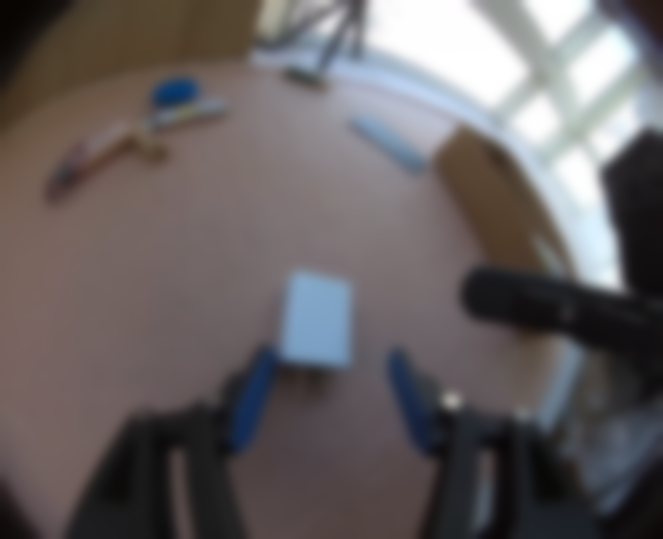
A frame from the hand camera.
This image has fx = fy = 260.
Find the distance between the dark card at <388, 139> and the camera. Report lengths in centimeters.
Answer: The depth is 26.2 centimeters.
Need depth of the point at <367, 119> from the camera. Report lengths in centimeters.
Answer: It's roughly 26.4 centimeters from the lens.
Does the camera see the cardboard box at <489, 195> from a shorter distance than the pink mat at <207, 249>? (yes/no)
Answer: no
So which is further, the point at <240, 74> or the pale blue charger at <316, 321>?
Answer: That's the point at <240, 74>.
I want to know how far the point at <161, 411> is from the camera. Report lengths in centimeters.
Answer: The point at <161, 411> sits about 9.6 centimeters away.
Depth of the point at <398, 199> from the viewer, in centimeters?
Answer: 22.1 centimeters, roughly.
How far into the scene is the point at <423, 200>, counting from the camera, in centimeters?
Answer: Depth: 23.8 centimeters.
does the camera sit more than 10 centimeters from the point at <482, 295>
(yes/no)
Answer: no
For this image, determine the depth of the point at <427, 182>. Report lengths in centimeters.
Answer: The camera is 25.5 centimeters from the point at <427, 182>.
